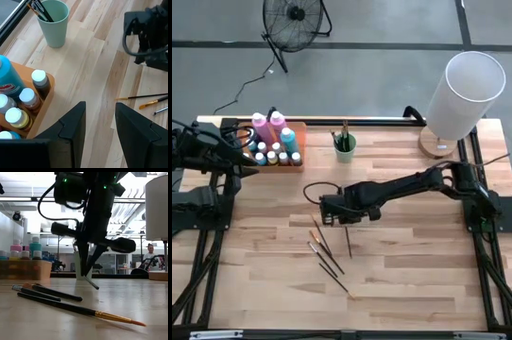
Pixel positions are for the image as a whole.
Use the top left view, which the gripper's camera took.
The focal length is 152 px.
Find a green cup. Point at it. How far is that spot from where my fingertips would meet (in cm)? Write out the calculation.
Where the fingertips would meet: pixel (101, 111), depth: about 11.0 cm
Green cup: pixel (54, 23), depth: about 35.1 cm
Forward = object depth - fingertip depth = 35.1 - 11.0 = 24.1 cm
Right of the fingertips: about -8.8 cm
Down from the fingertips: about -16.3 cm
Distance = sqrt(forward^2 + right^2 + down^2) = sqrt(24.1^2 + (-8.8)^2 + (-16.3)^2) = 30.4 cm
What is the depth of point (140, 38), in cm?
36.1
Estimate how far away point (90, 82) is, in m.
0.407
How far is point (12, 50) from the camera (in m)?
0.426
